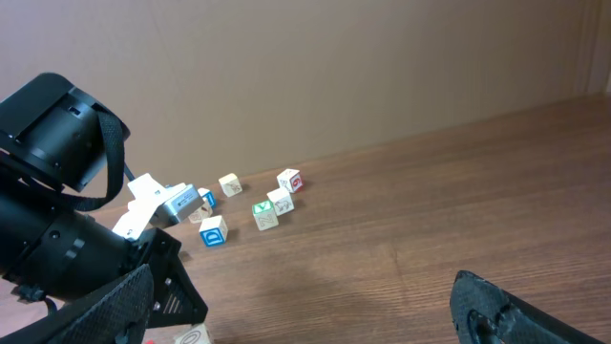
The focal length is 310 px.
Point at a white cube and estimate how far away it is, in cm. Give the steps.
Pixel: (279, 196)
Opposite edges: (276, 189), (286, 212)
Apparent size = sqrt((286 - 276)^2 + (212 - 189)^2) = 25 px
Actual size ≈ 3.9 cm
Distance = focal length * actual size / apparent size = 310 * 3.9 / 25 = 48.4 cm
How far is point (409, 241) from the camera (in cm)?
35.9
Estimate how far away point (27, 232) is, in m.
0.196
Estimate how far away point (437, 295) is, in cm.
28.7
